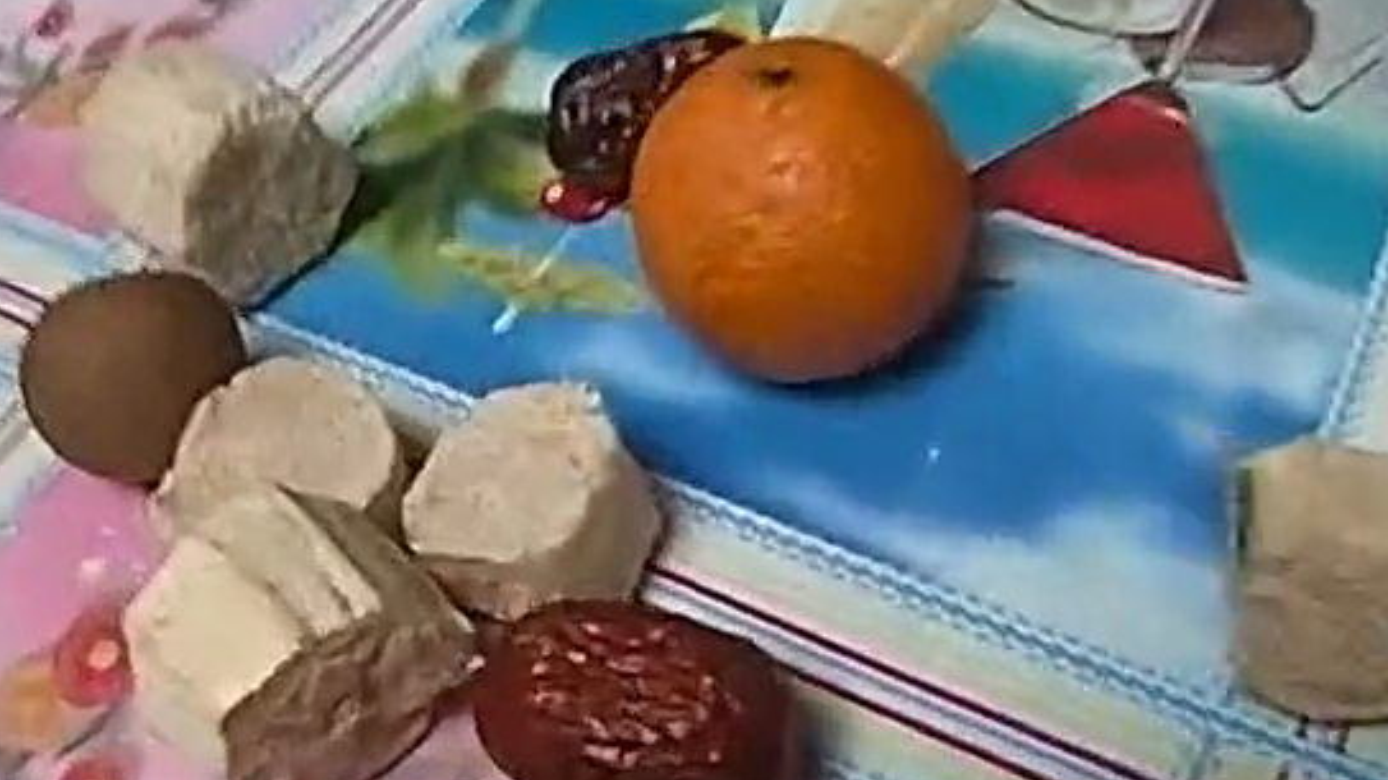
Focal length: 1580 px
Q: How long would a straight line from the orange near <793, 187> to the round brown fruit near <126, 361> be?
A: 7.0 centimetres.
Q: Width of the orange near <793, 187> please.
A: 3.1 centimetres.
